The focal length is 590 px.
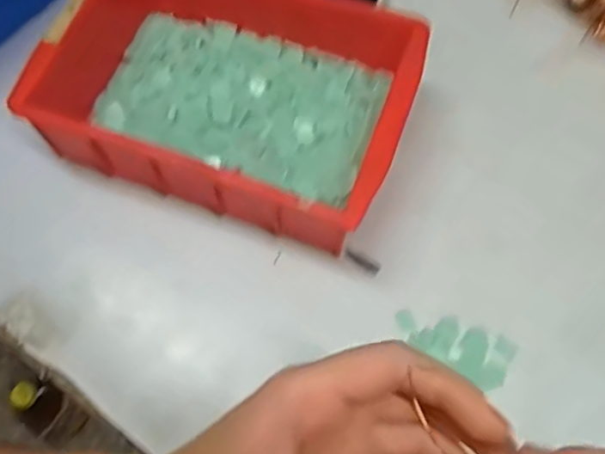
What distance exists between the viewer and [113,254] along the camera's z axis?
0.349 m

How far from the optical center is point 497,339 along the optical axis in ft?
1.059

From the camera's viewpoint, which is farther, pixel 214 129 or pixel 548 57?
pixel 548 57

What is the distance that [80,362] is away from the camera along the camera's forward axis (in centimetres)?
32.2

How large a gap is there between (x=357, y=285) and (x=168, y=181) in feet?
0.394

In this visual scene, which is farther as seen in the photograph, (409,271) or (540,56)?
(540,56)

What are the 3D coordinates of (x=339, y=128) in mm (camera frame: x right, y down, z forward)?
(21, -59, 351)

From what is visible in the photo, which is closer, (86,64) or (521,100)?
(86,64)

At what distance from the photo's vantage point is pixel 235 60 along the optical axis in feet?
1.214

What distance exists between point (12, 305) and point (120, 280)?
6.0 cm

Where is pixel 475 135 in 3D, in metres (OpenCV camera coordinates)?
(0.108, -0.058, 0.371)

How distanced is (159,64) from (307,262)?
15.9cm

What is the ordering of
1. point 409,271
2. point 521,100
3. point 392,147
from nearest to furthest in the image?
point 392,147, point 409,271, point 521,100

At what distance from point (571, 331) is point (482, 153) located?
11.4 cm

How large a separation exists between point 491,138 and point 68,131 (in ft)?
0.844

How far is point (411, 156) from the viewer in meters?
0.358

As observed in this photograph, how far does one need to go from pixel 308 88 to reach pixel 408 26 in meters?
0.074

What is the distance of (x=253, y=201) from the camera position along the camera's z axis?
0.300 metres

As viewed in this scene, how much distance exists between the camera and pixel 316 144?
347 mm

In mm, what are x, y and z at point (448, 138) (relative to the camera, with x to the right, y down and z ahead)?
(90, -55, 367)

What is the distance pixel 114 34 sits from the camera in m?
0.365

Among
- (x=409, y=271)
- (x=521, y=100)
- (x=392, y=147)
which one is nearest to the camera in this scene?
(x=392, y=147)

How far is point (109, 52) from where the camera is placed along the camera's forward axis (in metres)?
0.365
